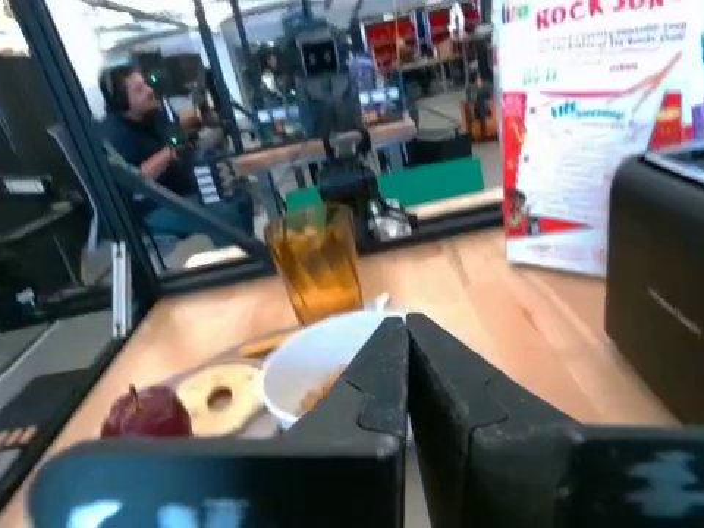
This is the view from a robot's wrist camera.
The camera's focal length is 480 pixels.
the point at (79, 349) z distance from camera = 68.4 centimetres
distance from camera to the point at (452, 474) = 7.0 centimetres
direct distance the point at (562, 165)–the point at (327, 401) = 54.9 centimetres
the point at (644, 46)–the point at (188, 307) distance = 66.9 centimetres
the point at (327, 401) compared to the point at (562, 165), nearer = The point at (327, 401)
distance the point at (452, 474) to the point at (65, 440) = 55.1 centimetres
